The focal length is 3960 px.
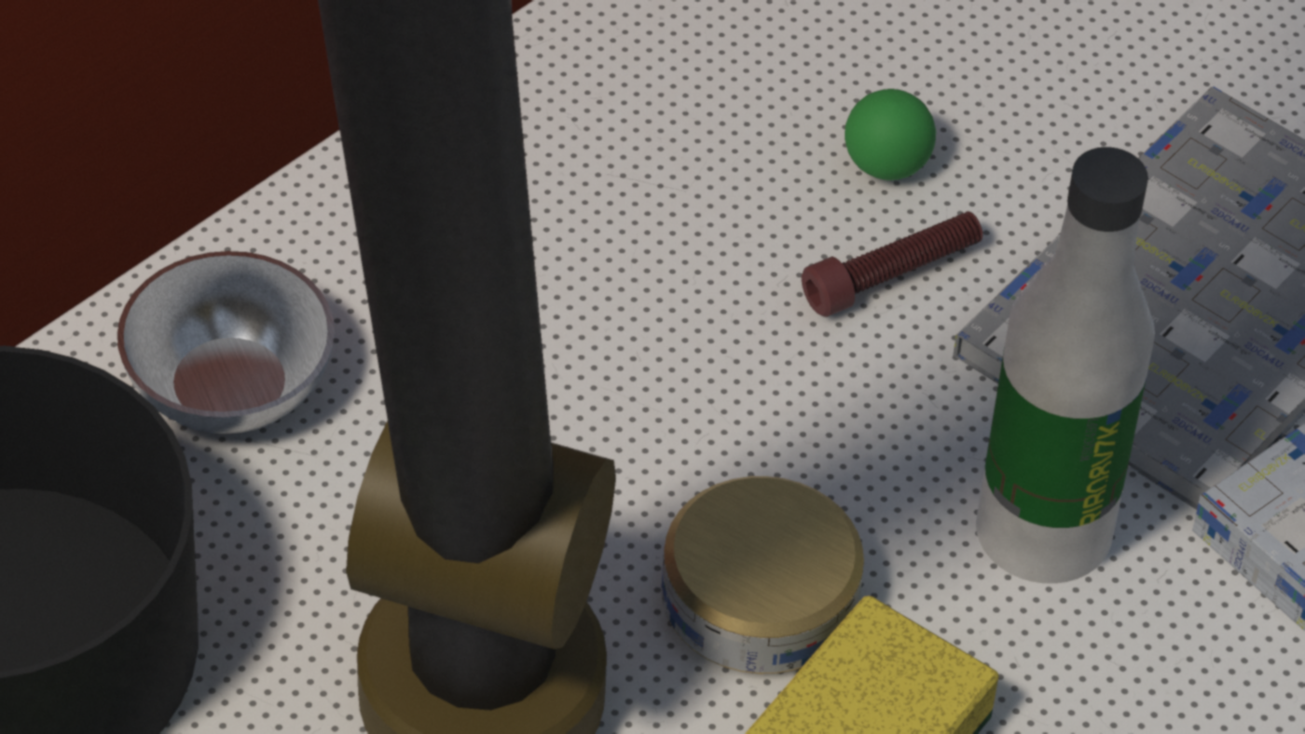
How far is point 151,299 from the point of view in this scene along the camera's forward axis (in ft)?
5.77

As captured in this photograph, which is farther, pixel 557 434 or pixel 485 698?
pixel 557 434

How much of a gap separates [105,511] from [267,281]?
0.434ft

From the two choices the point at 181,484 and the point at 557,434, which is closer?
the point at 181,484

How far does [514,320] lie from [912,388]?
42.2 centimetres

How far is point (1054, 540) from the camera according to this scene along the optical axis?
169.0cm

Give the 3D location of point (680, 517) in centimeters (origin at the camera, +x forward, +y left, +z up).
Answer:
(168.7, -1.2, -6.4)

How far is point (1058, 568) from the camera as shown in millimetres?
1706

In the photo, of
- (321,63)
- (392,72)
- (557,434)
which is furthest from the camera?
(321,63)

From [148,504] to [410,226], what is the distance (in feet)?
1.33

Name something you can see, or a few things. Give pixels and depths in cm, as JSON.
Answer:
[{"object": "can", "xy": [760, 573], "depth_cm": 166.9}, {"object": "book", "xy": [1205, 296], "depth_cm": 180.1}]

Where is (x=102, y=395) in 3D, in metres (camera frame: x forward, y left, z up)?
(1.658, 0.230, -0.012)

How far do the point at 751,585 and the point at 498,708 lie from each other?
0.405 ft

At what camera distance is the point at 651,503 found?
1.73 metres

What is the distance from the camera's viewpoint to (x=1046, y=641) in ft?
5.56

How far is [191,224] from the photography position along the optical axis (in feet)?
7.43

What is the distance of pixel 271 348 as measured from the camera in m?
1.78

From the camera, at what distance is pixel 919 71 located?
1.91m
